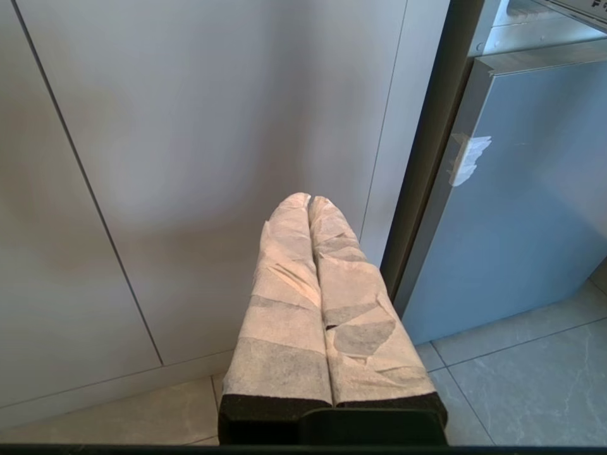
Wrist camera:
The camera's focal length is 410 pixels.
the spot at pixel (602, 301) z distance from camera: 51.5 inches
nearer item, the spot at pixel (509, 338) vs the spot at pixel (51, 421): the spot at pixel (51, 421)
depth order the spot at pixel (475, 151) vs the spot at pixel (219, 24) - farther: the spot at pixel (475, 151)
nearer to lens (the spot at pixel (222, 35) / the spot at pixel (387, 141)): the spot at pixel (222, 35)
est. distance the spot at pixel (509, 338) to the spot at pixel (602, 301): 13.5 inches
